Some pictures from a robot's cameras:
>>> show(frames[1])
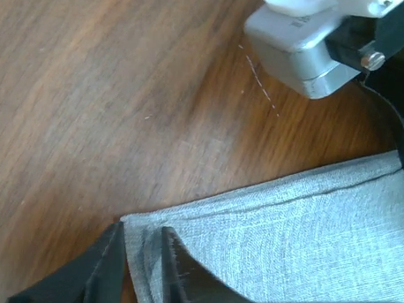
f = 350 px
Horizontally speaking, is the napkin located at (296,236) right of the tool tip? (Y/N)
Y
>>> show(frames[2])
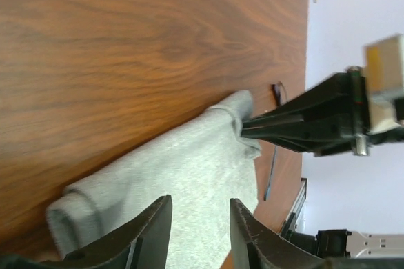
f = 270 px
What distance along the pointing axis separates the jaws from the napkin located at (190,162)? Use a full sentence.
The forward offset of the napkin located at (190,162) from the gripper's fingertips along the gripper's axis is 6.8 centimeters.
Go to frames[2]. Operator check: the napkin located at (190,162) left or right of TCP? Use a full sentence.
With respect to the fingers, the napkin located at (190,162) is located on the left.
